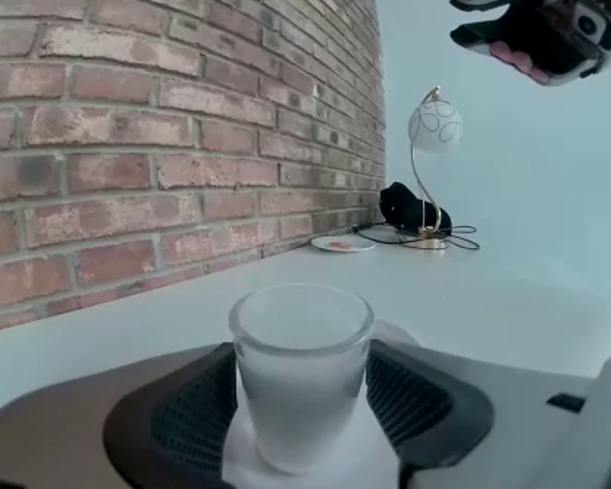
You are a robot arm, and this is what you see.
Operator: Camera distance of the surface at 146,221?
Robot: 0.267 m
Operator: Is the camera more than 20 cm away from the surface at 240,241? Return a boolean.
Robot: true
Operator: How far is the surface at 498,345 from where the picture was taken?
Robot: 0.175 m
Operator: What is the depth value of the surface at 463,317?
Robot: 0.231 m
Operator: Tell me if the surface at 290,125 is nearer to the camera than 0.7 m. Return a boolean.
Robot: true
